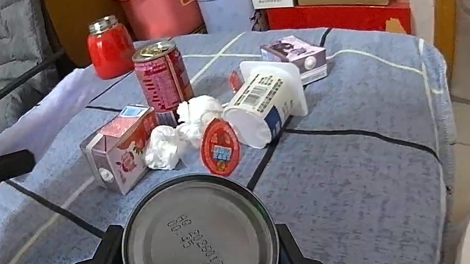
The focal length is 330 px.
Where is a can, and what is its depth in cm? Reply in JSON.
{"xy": [201, 241], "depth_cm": 10.5}
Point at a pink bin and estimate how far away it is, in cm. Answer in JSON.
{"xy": [163, 8], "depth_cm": 87.8}
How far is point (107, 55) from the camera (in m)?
0.531
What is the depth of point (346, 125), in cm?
26.6
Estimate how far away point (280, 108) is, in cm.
26.8
